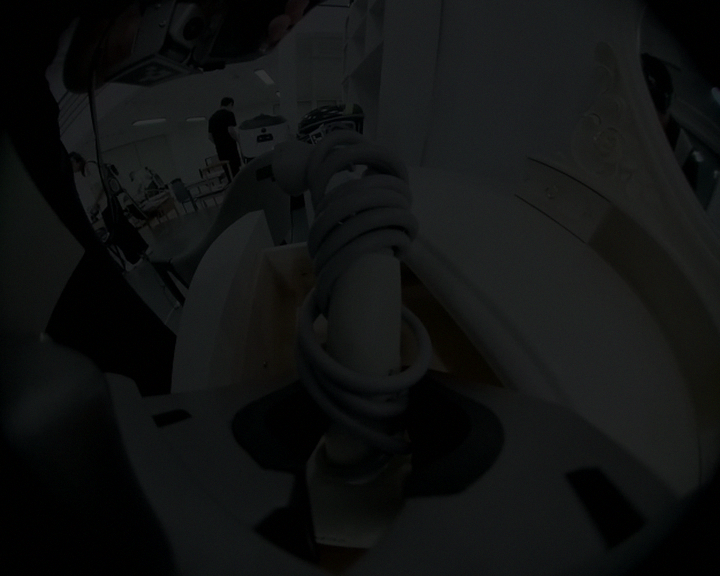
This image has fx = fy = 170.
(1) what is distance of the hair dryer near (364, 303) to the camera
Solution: 0.076 meters
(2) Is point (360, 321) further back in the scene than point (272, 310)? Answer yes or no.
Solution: no
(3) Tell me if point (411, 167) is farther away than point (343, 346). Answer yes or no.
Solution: yes
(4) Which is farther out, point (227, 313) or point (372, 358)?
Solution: point (227, 313)
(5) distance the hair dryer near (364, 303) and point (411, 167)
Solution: 0.362 meters
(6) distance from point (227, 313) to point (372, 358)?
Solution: 0.111 meters
